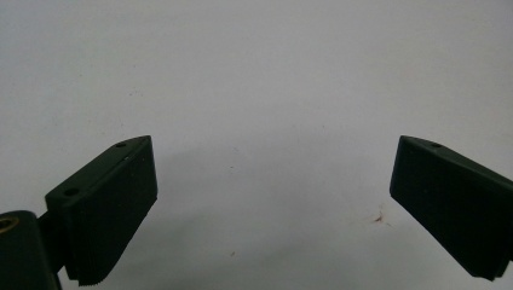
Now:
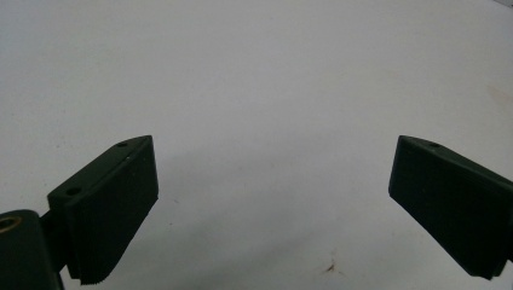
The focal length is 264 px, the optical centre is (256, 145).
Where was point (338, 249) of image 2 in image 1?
[381, 205]
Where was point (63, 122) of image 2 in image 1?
[132, 73]
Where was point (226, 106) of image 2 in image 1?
[278, 72]
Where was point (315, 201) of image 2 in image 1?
[360, 161]
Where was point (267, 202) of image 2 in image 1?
[316, 157]
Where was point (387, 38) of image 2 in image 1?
[434, 21]
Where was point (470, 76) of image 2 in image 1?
out of view
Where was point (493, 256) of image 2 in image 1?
on the gripper
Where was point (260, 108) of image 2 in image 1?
[309, 75]
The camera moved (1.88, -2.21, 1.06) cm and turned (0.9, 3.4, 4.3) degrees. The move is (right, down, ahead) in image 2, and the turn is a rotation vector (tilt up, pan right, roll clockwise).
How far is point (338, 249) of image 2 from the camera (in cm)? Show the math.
In image 1: (381, 205)
Lens distortion: small
With the camera's turn undone = (381, 205) rotated by (-0.9, -3.4, -4.3) degrees = (367, 199)
Shift in y = 199 − 249 = -50 px
Pixels from centre = 199 − 145 = 54 px
Depth = (focal length × move down − pixels from centre × move ahead) ÷ shift = (264 × (-2.21) − 54 × 1.06) ÷ (-50) = (-583.44 − 57.24) ÷ (-50) = -640.68 ÷ (-50) = 12.8 cm
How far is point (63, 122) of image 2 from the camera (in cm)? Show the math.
In image 1: (132, 73)
Lens distortion: small
With the camera's turn undone = (132, 73) rotated by (-0.9, -3.4, -4.3) degrees = (108, 86)
Shift in x = 108 − 63 = 45 px
Pixels from centre = 108 − 256 = -148 px
Depth = (focal length × move right − pixels from centre × move ahead) ÷ shift = (264 × 1.88 − (-148) × 1.06) ÷ 45 = (496.32 − (-156.88)) ÷ 45 = 653.2 ÷ 45 = 14.5 cm
